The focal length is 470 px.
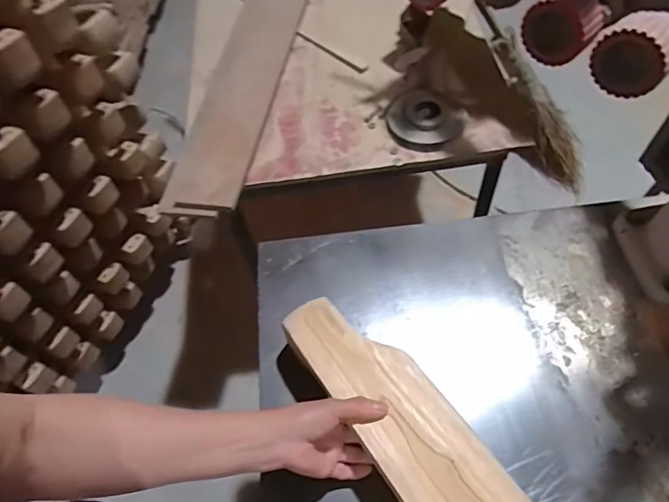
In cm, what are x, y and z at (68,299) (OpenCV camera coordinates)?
(-63.5, 11.6, 112.6)

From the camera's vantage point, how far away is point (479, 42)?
1.18 metres

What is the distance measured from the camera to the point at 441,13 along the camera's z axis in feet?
3.63

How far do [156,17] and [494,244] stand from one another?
2149 millimetres

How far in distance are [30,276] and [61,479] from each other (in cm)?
75.3

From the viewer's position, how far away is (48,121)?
0.89 metres

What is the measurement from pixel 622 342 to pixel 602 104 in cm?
133.7

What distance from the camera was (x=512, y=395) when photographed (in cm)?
55.8

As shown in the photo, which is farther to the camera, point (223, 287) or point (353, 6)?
point (223, 287)

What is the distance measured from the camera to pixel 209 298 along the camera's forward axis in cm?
154.8

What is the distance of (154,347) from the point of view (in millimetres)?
1470

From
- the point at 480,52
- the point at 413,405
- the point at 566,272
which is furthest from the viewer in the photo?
the point at 480,52

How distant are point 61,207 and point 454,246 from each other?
2.677ft

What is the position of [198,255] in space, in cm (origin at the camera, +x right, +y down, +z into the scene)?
(-46.5, 1.5, 162.1)

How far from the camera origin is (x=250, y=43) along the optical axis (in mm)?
1016

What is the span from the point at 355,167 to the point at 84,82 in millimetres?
581

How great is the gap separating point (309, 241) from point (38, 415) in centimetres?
40.9

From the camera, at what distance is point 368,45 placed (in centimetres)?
121.8

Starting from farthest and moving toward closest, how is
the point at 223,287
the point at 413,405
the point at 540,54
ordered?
the point at 223,287, the point at 540,54, the point at 413,405

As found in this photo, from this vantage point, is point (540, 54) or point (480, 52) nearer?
point (540, 54)

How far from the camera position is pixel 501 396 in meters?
0.56

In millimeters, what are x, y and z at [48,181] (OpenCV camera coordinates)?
(-566, -137, 938)

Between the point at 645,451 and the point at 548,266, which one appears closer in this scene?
the point at 645,451
